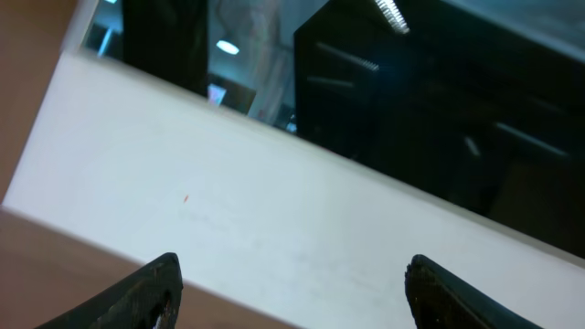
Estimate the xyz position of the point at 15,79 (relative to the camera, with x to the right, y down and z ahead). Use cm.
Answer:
(-53.6, -16.4, 56.4)

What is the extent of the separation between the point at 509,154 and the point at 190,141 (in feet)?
2.321

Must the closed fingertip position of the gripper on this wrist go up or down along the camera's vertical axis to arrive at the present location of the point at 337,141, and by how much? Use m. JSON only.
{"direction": "up", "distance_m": 0.085}

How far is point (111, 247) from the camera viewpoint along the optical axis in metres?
0.631

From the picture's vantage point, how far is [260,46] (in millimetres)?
635

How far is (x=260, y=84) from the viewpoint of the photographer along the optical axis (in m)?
0.641

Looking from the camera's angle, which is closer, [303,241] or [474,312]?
[474,312]

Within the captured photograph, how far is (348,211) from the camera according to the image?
62.7 centimetres

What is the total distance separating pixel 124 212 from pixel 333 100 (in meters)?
0.506

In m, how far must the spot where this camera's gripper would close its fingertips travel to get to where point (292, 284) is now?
0.585

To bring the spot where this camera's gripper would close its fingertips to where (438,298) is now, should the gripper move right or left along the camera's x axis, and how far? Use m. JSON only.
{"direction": "right", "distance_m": 0.042}

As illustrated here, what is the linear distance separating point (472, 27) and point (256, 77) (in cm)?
48.1

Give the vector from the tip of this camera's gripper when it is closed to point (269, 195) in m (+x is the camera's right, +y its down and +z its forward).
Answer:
(-0.052, 0.030, 0.528)

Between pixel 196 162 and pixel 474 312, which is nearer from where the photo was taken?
pixel 474 312

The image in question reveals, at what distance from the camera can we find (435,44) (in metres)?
0.642

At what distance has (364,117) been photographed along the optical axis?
0.653 m

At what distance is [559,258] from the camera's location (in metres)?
0.650

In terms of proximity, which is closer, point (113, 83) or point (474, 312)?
point (474, 312)

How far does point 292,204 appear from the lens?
2.048 ft

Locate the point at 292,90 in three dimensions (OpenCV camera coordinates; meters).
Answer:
(-0.006, -0.162, 0.644)

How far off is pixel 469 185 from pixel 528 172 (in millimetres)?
142

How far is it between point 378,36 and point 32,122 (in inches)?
29.88

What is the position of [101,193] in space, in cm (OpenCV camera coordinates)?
(-40.9, 6.1, 62.5)

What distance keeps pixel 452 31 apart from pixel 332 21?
264 mm

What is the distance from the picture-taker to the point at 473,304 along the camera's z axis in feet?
0.224
